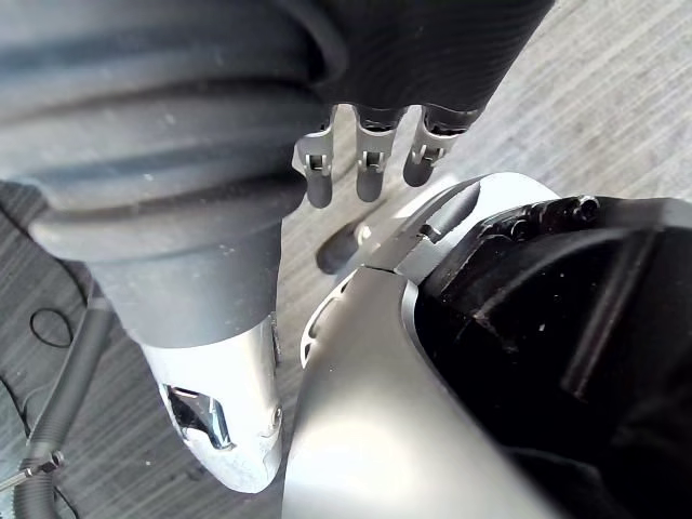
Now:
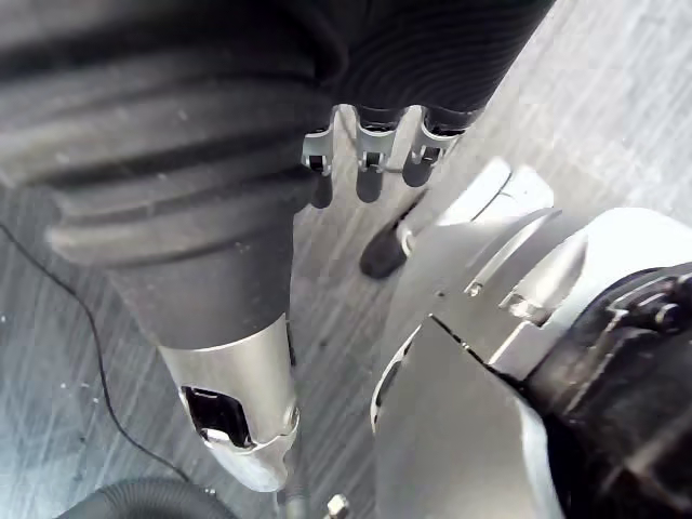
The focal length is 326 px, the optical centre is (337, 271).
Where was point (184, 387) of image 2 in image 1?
on the gripper
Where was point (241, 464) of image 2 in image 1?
on the gripper
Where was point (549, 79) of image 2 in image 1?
[413, 200]
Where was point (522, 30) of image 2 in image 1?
on the gripper
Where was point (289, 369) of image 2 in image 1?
on the gripper
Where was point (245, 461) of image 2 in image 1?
on the gripper
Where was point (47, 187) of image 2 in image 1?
on the gripper
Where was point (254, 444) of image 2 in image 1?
on the gripper
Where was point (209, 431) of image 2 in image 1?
on the gripper
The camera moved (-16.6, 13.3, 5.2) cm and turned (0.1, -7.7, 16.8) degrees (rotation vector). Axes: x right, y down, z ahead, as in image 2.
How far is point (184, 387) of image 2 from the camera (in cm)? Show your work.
Match in image 1: it moves with the camera, so can't triangulate
Depth ≈ 7.2 cm
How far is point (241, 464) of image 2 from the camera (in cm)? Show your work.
Match in image 1: it moves with the camera, so can't triangulate
Depth ≈ 8.2 cm
